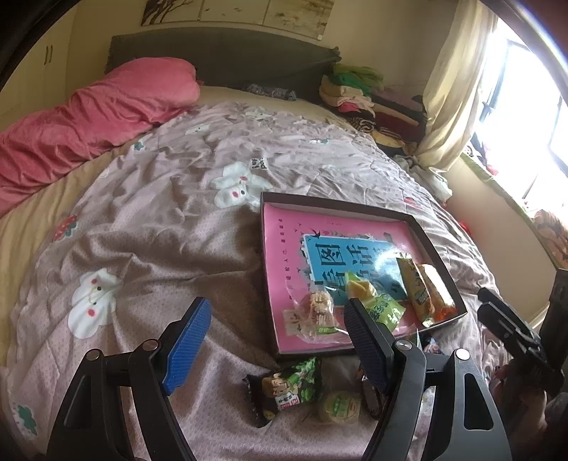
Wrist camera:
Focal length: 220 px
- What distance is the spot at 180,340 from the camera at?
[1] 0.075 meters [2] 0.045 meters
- [1] 0.075 meters
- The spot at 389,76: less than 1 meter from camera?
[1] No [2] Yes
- [1] No
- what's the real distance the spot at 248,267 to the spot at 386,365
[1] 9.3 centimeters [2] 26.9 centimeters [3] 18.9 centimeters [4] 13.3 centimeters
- [3] 18.9 centimeters
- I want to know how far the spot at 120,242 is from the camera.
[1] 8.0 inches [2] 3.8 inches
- [1] 8.0 inches
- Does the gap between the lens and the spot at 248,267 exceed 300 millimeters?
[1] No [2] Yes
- [1] No
